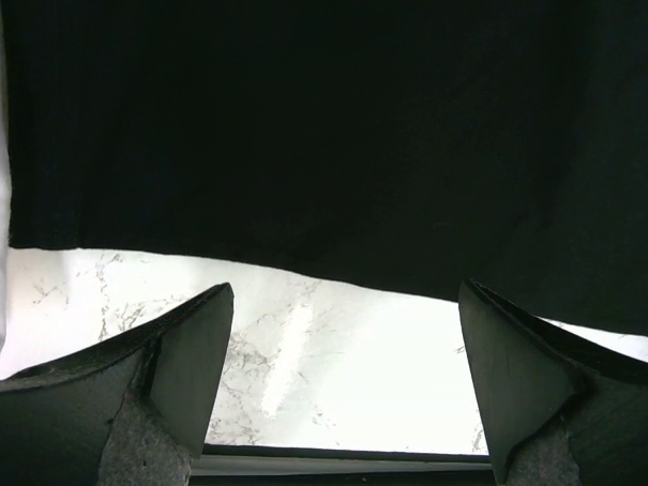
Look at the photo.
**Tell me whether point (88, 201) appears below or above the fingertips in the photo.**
In the photo, point (88, 201) is above the fingertips.

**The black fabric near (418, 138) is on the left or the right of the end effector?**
The answer is right.

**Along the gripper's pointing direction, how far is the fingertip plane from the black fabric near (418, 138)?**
Looks like 56 millimetres.

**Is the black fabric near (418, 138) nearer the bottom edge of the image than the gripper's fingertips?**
No.

